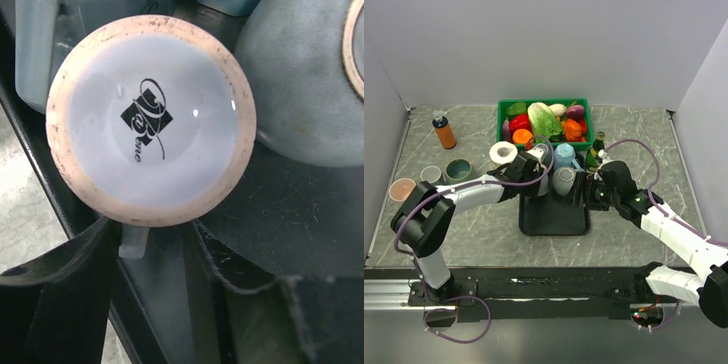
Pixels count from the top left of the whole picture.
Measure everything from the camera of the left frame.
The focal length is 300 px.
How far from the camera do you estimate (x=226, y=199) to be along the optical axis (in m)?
0.201

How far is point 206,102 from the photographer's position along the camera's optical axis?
96 mm

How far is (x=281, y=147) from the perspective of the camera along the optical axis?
0.476 ft

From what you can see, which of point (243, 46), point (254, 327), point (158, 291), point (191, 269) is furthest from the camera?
point (158, 291)

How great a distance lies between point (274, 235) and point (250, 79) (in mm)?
117

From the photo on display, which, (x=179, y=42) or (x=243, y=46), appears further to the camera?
(x=243, y=46)

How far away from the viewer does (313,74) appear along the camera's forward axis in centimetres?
11.3

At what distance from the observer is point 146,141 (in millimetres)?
97

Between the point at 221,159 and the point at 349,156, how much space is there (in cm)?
6.6

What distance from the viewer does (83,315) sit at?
0.072 meters

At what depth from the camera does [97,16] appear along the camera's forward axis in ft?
0.360

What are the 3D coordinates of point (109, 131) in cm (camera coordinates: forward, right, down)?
(9.6, -2.4, -1.6)

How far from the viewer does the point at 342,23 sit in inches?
4.19

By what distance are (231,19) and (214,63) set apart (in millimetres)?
113

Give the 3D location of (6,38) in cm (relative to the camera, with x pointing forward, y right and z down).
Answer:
(16.3, -10.1, -8.2)

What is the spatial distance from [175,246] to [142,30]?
142 millimetres

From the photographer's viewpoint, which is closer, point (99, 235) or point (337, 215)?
point (99, 235)

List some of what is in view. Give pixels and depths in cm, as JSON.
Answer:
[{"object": "pale mug", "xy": [149, 117], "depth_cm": 9.6}, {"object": "upturned grey mug", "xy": [323, 91], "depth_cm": 11.4}, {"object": "black tray", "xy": [300, 220], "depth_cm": 21.0}]
